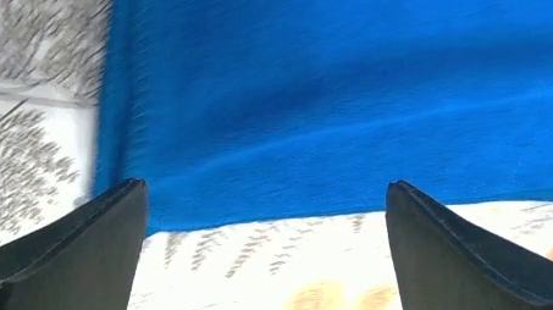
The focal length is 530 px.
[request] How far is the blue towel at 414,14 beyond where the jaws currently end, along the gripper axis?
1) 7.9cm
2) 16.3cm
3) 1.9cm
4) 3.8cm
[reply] 1) 7.9cm
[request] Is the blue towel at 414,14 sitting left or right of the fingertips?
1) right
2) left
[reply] 1) right
